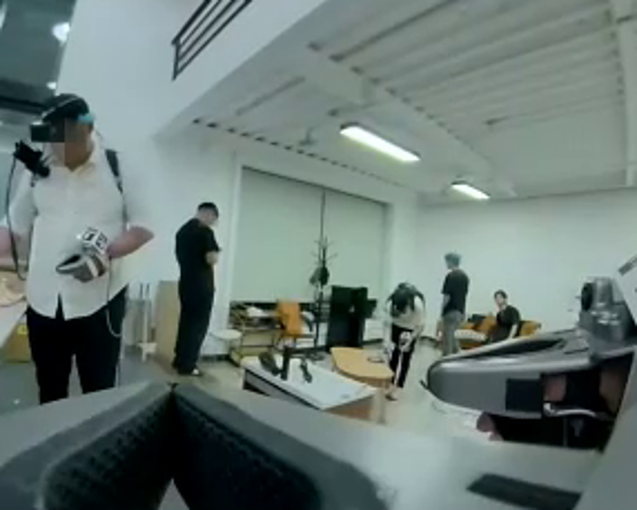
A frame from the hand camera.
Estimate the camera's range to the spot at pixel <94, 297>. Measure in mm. It's 1028 millimeters away.
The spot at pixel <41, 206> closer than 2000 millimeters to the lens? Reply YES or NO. YES
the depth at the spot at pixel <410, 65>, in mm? About 2620 millimeters from the camera.
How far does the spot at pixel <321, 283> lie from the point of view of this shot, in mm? About 5044 millimeters.
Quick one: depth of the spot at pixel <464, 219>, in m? I'd say 6.475 meters.
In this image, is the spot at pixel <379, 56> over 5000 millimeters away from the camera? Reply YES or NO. NO
